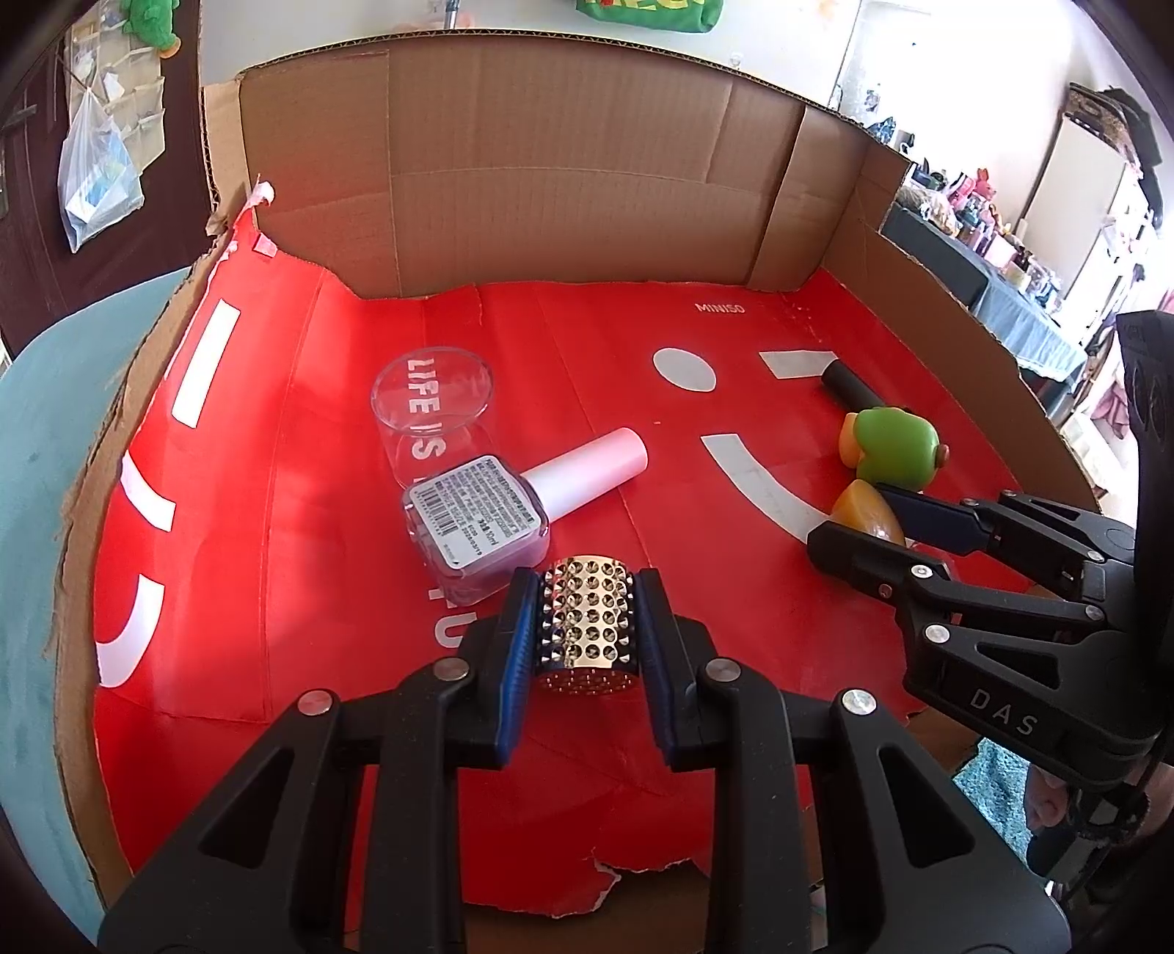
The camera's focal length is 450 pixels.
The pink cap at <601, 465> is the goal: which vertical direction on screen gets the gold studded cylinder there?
up
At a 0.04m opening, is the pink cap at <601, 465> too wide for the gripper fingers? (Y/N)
N
